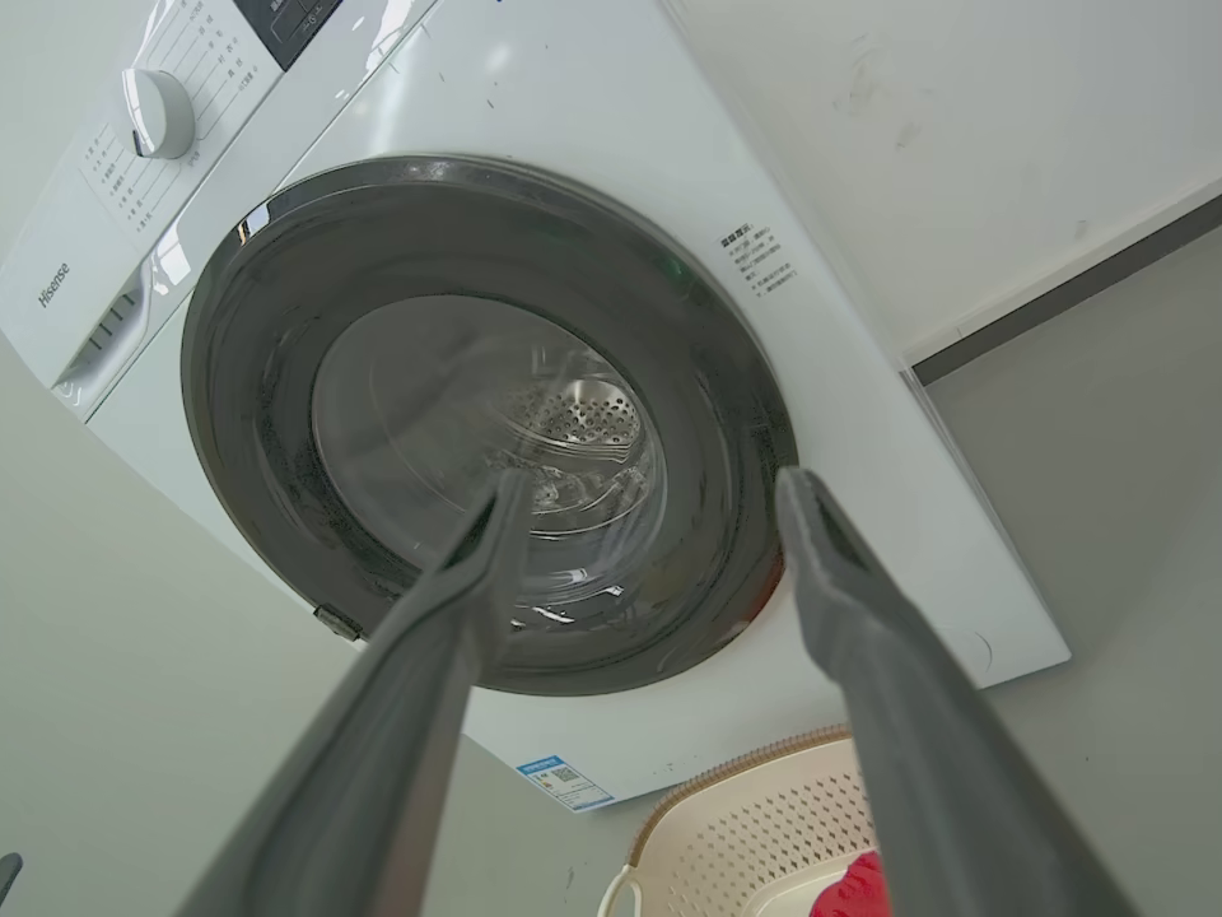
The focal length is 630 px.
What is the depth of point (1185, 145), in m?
0.814
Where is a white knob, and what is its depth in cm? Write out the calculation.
Pixel: (153, 116)
Endpoints: (151, 157), (161, 71)
Span in pixels = sqrt((161 - 151)^2 + (157 - 71)^2) = 87 px
Physical span: about 5.5 cm
Depth = focal length * physical span / span in pixels = 630 * 5.5 / 87 = 39.8 cm
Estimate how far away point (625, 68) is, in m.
0.356
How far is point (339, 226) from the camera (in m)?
0.391
